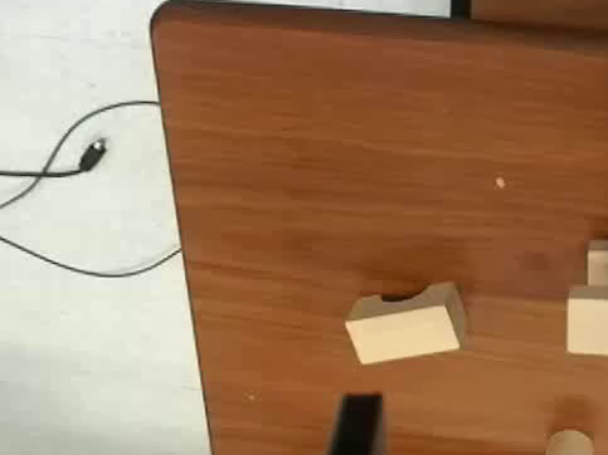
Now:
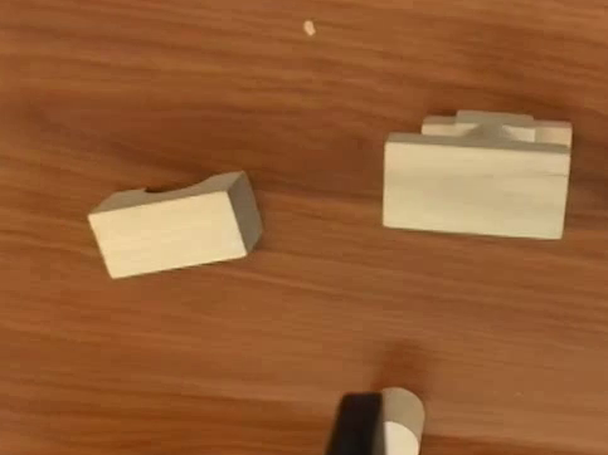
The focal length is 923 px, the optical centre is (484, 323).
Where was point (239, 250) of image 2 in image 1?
[454, 344]
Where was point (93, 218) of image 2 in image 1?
[349, 323]
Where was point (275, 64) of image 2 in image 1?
[475, 208]
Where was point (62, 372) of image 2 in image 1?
[319, 420]
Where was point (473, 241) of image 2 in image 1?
out of view
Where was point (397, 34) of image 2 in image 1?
[567, 184]
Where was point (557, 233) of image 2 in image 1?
out of view
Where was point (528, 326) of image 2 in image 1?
out of view
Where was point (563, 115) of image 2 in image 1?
out of view
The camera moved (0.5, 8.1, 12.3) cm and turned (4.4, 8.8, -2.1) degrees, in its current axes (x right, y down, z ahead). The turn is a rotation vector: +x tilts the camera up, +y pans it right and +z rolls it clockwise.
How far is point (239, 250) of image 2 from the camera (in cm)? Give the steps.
In image 1: (454, 344)
Lens distortion: small
With the camera's turn undone = (454, 344) rotated by (-4.4, -8.8, 2.1) degrees = (308, 412)
Parallax in y = 412 - 250 = 162 px
Pixels from centre = 412 - 323 = 89 px
Depth = (focal length * move down - pixels from centre * move ahead) / parallax = (923 * 8.1 - 89 * 12.3) / 162 = (7476.3 - 1094.7) / 162 = 6381.6 / 162 = 39.4 cm
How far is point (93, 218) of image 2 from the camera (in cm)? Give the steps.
In image 1: (349, 323)
Lens distortion: small
With the camera's turn undone = (349, 323) rotated by (-4.4, -8.8, 2.1) degrees = (198, 388)
Parallax in y = 388 - 218 = 170 px
Pixels from centre = 388 - 323 = 65 px
Depth = (focal length * move down - pixels from centre * move ahead) / parallax = (923 * 8.1 - 65 * 12.3) / 170 = (7476.3 - 799.5) / 170 = 6676.8 / 170 = 39.3 cm
